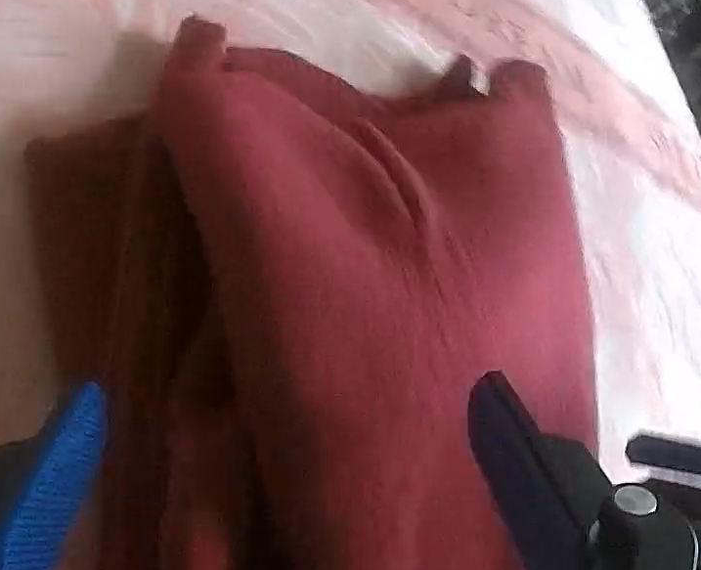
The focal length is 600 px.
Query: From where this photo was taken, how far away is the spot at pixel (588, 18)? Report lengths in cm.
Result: Around 61.1 cm.
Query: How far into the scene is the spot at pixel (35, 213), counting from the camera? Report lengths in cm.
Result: Estimated at 17.1 cm.
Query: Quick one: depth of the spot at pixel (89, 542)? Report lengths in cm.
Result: 15.6 cm from the camera.
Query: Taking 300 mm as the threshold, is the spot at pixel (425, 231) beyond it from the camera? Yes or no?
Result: No
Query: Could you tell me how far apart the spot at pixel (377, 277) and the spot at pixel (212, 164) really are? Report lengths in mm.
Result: Just about 57 mm.
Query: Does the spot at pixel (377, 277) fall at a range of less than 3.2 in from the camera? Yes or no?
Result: No
